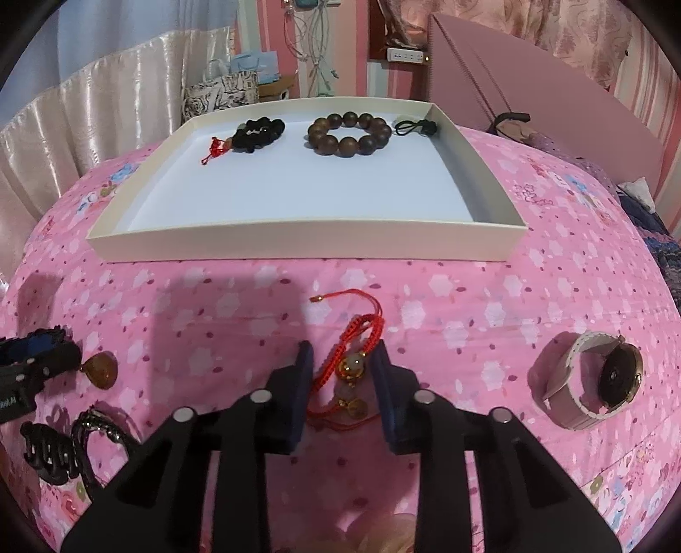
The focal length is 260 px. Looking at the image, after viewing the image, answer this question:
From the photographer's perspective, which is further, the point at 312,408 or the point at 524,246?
the point at 524,246

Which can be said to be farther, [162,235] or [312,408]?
[162,235]

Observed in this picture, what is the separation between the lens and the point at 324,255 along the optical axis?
0.158m

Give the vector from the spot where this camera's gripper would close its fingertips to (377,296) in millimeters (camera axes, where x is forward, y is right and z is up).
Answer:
(17, 19, 27)

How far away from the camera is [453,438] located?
5.2 centimetres

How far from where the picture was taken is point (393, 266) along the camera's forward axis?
15.9 centimetres

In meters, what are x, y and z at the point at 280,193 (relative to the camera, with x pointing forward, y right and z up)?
(0.202, -0.049, 0.070)

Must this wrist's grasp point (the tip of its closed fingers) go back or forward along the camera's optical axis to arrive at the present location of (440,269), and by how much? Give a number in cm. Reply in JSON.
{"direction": "forward", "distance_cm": 2.8}

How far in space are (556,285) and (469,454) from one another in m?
0.134

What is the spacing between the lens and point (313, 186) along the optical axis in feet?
0.677

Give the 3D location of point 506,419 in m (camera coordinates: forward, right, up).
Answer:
(0.055, 0.047, -0.040)

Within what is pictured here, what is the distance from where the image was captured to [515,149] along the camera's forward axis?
261mm

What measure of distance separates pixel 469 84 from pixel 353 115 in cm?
87.3

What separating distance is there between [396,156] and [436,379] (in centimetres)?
20.9

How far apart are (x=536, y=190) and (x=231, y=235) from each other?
27.7 cm

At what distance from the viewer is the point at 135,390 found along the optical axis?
10.8cm

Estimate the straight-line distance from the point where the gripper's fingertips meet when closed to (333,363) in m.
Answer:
0.011

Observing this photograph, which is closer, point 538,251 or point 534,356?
point 534,356

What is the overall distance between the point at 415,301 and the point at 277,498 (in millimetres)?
125

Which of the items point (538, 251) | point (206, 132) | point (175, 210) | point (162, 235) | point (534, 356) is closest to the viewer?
point (534, 356)

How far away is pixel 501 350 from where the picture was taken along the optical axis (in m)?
0.123

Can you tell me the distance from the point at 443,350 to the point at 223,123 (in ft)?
1.198

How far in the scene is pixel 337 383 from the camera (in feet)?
0.386

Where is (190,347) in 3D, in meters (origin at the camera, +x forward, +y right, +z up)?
(0.127, -0.085, -0.038)

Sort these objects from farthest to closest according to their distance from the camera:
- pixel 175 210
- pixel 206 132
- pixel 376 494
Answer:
pixel 206 132 > pixel 175 210 > pixel 376 494

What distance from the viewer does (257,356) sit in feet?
0.411

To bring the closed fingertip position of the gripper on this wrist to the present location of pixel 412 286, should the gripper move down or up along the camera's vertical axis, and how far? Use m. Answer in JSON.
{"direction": "up", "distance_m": 0.032}
